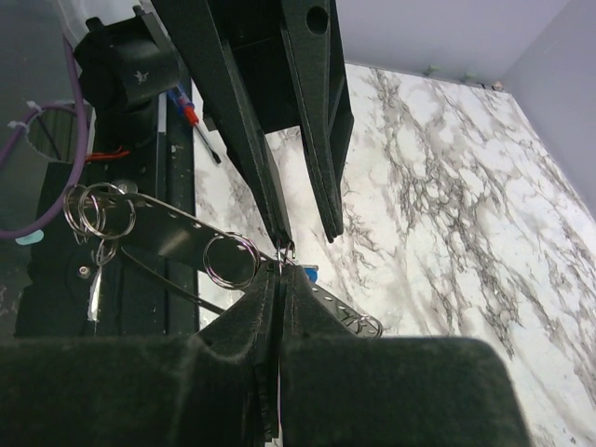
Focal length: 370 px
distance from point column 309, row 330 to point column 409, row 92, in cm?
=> 70.9 centimeters
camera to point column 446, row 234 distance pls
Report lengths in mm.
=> 533 millimeters
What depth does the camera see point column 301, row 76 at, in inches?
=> 5.3 inches
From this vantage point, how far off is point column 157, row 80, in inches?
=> 14.2 inches
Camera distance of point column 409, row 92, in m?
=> 0.699 meters
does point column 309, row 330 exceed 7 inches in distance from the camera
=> No
